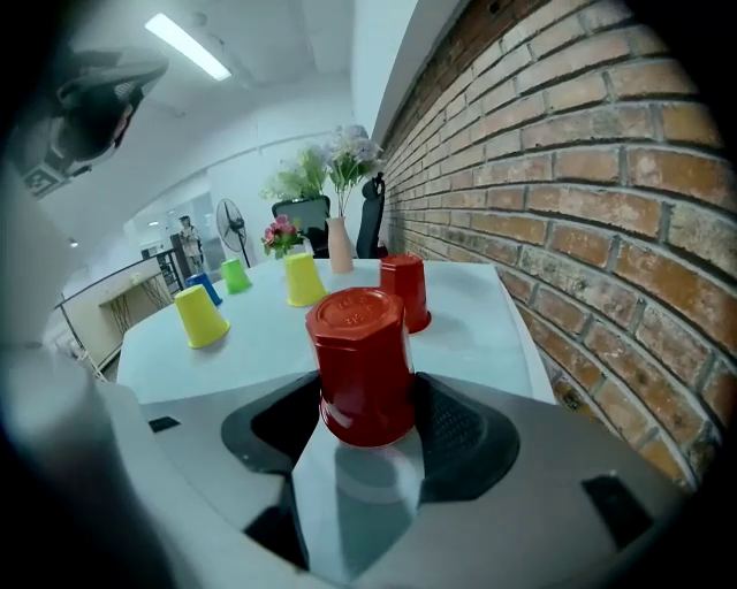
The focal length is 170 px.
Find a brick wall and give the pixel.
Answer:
(599, 174)

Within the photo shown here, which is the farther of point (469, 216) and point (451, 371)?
point (469, 216)

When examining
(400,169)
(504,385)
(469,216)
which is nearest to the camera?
(504,385)

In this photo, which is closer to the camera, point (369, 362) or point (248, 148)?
point (369, 362)

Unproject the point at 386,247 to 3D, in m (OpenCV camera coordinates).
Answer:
(0.193, -0.467, 1.845)

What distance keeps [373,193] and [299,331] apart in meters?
1.151

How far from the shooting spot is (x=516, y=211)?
27.5cm

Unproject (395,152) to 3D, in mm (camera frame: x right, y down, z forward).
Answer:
(182, -934, 984)

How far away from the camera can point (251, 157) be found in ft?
6.343

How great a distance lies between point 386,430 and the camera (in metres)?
0.077

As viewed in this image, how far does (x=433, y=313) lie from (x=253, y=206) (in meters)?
3.050

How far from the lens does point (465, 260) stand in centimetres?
49.4

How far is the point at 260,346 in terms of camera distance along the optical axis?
0.621 feet

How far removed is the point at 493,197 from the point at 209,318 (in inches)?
23.66

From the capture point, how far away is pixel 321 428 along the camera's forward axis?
0.105 meters

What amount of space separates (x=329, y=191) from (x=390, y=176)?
4.564 feet

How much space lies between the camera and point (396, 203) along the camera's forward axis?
1.196 meters

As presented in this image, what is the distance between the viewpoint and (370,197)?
3.976 feet
